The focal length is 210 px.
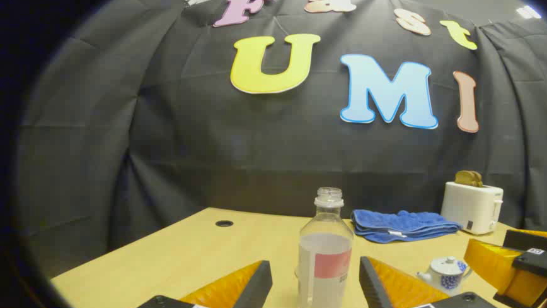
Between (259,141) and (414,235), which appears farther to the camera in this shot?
(259,141)

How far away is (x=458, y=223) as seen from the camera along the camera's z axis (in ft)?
1.34

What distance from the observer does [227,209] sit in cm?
70.3

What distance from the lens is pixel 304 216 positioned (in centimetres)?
64.6

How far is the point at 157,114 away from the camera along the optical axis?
2.507 feet

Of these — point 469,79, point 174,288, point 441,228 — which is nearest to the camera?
point 174,288

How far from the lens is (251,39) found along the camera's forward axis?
2.402 feet

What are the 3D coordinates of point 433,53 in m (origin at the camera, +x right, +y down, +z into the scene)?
(0.666, -0.550, 0.580)

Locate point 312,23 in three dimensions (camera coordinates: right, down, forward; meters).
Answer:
(0.126, -0.653, 0.691)

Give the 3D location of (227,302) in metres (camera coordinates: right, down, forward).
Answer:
(-0.030, 0.086, 0.077)

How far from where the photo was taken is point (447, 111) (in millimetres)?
557

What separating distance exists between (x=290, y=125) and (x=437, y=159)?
56.2 centimetres

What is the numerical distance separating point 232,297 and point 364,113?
2.234 ft

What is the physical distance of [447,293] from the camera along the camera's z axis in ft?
0.42

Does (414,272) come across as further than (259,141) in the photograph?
No

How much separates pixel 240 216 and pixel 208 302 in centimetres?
61.3

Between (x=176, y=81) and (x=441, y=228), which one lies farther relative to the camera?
(x=176, y=81)

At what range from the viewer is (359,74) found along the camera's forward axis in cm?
63.5

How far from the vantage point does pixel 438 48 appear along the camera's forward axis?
57.5cm

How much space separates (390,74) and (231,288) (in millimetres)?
816

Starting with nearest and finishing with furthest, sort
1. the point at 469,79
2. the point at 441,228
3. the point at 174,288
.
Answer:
the point at 174,288 < the point at 441,228 < the point at 469,79

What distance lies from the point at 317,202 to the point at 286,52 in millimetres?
717

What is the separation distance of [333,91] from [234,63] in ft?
1.34
